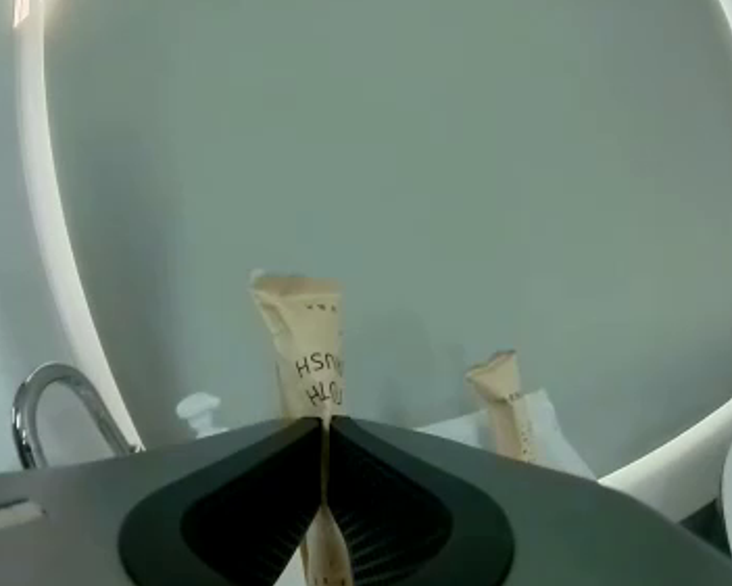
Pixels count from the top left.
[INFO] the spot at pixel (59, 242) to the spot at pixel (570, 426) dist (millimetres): 1039
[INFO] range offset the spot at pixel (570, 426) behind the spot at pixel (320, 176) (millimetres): 87
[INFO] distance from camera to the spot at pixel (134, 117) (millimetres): 408
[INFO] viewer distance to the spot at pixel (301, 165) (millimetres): 431
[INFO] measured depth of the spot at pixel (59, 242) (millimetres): 447
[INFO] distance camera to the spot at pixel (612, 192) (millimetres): 438
